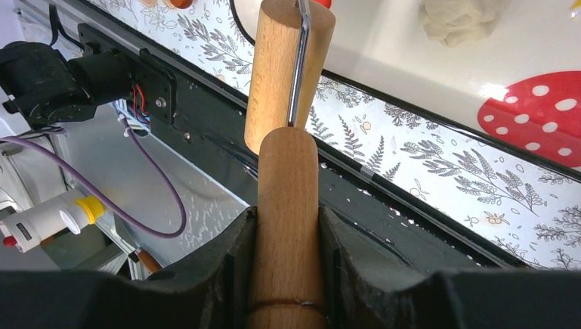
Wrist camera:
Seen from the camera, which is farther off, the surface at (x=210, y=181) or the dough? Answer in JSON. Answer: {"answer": "surface at (x=210, y=181)"}
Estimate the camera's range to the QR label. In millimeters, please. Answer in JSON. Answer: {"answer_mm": null}
